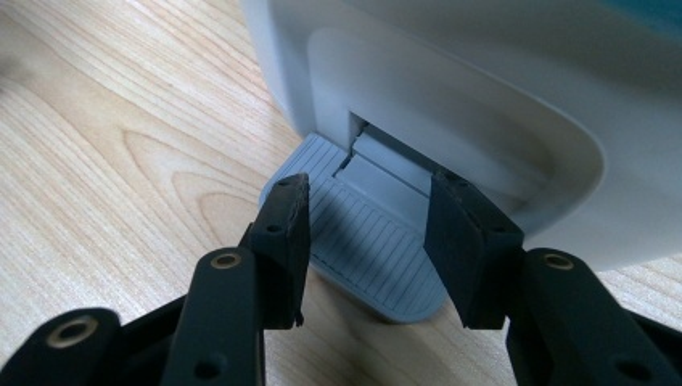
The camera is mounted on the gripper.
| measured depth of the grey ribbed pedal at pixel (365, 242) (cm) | 11.1 |
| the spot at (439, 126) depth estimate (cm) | 8.2 |
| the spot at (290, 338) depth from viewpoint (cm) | 11.0 |
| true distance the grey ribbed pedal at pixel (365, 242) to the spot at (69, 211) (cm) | 10.8 |
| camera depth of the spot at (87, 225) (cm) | 12.4 |
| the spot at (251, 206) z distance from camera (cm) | 12.7 |
